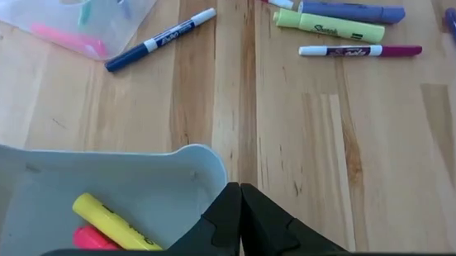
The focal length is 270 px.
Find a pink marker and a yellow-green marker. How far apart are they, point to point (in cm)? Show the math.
Pink marker: at (352, 50), depth: about 29.2 cm
Yellow-green marker: at (346, 29), depth: about 29.2 cm
Difference across the image: about 2.5 cm
Depth difference = 29.2 - 29.2 = 0.0 cm
Straight-line distance = sqrt(difference across the image^2 + depth difference^2) = sqrt(2.5^2 + 0.0^2) = 2.5 cm
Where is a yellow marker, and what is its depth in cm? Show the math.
Position in the image: (87, 206)
Edge pixels: (109, 237), (122, 219)
Apparent size = sqrt((122 - 109)^2 + (237 - 219)^2) = 22 px
Physical size: about 1.7 cm
Distance from the camera = focal length * physical size / apparent size = 270 * 1.7 / 22 = 20.9 cm
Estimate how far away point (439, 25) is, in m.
0.317
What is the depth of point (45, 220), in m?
0.226
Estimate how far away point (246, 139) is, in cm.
26.3
